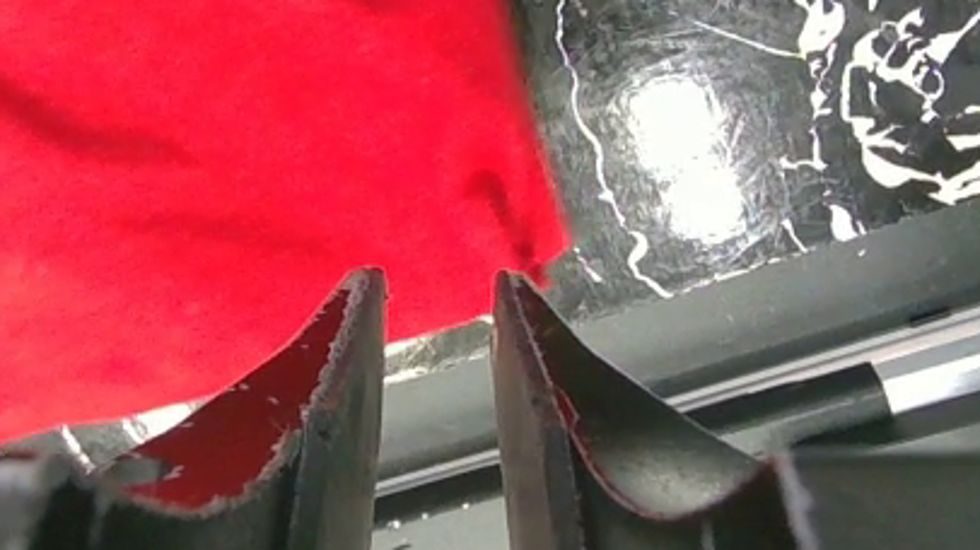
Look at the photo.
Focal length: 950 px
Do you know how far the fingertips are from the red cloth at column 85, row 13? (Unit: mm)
115 mm
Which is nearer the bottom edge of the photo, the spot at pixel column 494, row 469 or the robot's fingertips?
the spot at pixel column 494, row 469
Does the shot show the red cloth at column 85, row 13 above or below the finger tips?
above
